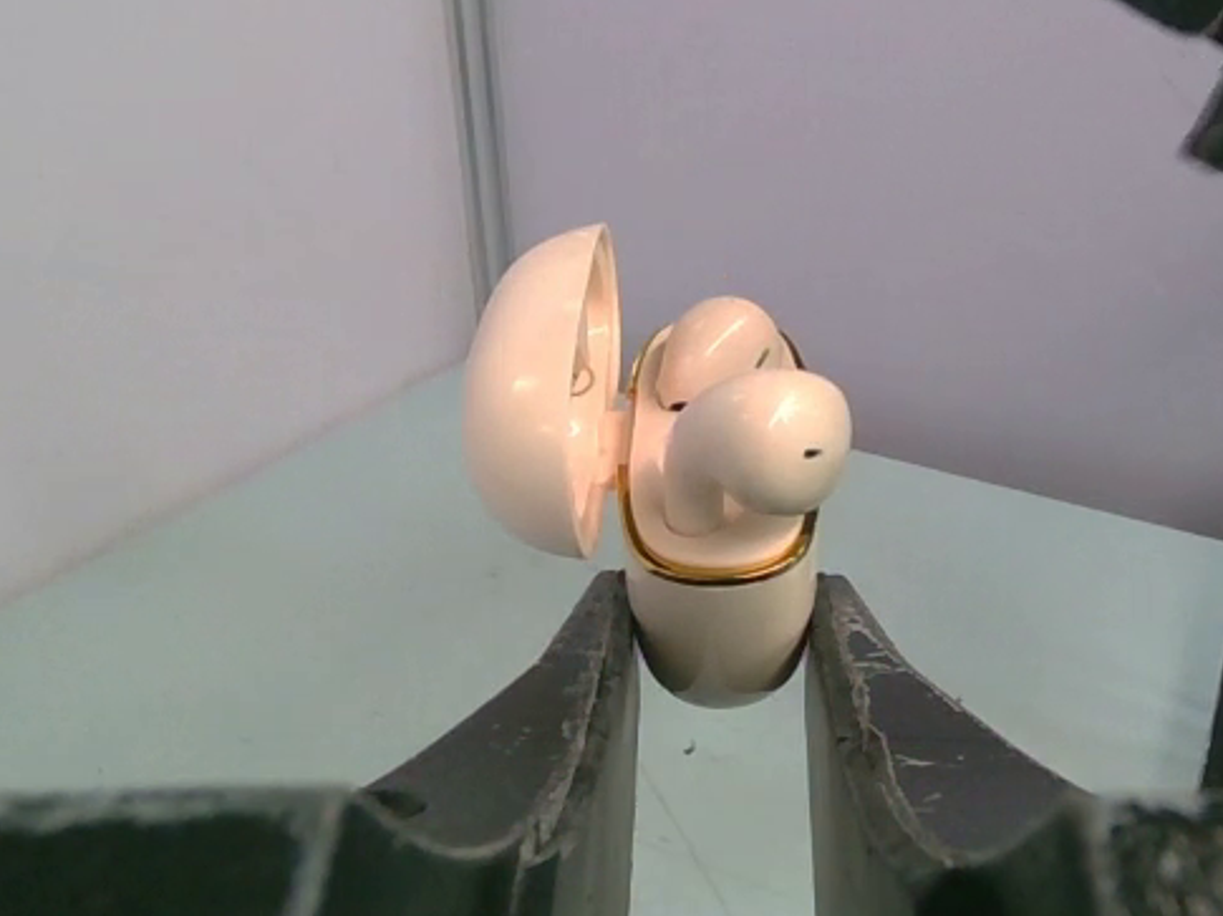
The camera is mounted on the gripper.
> From this photo, how wide is the earbud at x=755, y=455?
1.4 centimetres
> Give the depth of the earbud at x=755, y=455 relative to the camera.
10.2 centimetres
> Report the longest visible dimension of the earbud at x=755, y=455.
1.9 centimetres
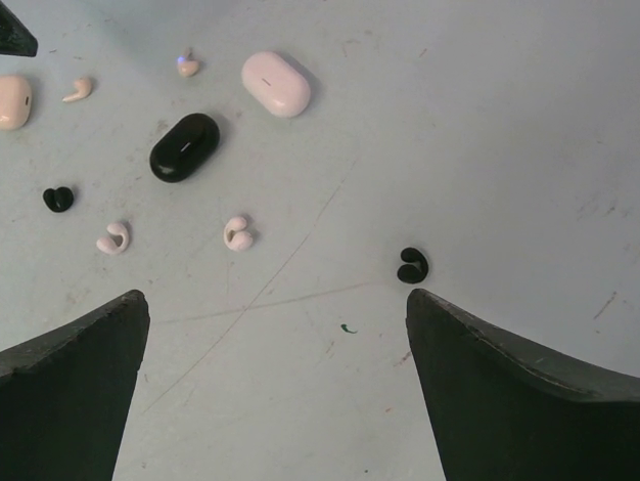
> From this photo, how wide is the smooth white oval charging case at x=274, y=82?
3.9 centimetres
> Give the depth of the glossy black oval charging case at x=187, y=143 relative to the camera.
35.8 centimetres
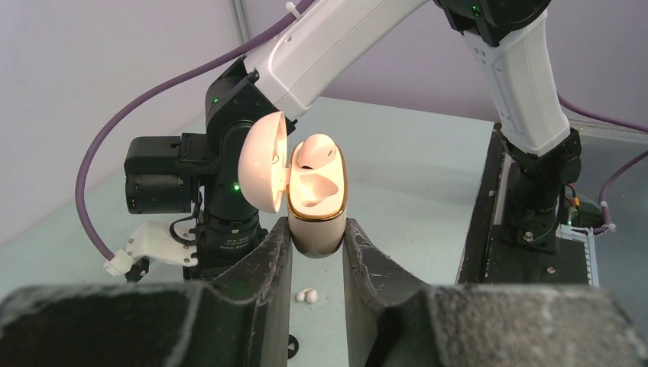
> Give the depth of the beige charging case relative to the camera.
12.2 centimetres
